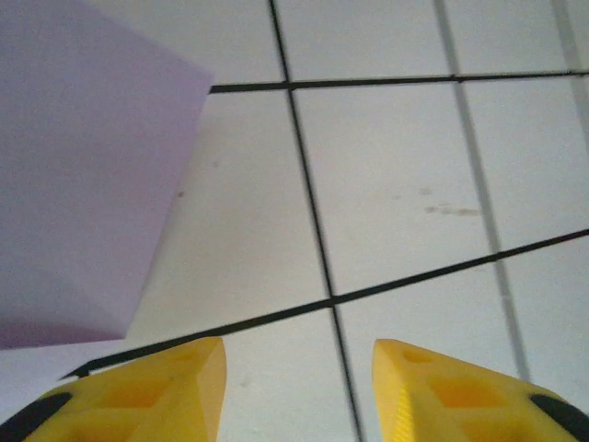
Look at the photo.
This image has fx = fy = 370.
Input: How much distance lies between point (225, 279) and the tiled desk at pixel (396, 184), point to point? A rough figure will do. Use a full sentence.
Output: Measured in 3D, the distance from point (225, 279) to the tiled desk at pixel (396, 184) is 9 cm.
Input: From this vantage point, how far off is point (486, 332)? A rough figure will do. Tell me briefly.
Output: Point (486, 332) is at a depth of 19 cm.
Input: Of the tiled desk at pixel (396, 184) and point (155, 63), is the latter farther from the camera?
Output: No
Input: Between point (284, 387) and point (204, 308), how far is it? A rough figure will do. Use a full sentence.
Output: The actual distance between point (204, 308) and point (284, 387) is close to 5 cm.
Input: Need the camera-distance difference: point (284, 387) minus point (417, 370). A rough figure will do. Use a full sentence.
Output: Measured from the camera, point (284, 387) sits behind point (417, 370) by 8 cm.
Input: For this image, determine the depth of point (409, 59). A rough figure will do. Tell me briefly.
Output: The photo places point (409, 59) at a depth of 19 cm.
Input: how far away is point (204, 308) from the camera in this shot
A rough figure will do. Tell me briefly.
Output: Looking through the camera, point (204, 308) is about 14 cm away.
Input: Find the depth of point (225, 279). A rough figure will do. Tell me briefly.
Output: Looking through the camera, point (225, 279) is about 15 cm away.
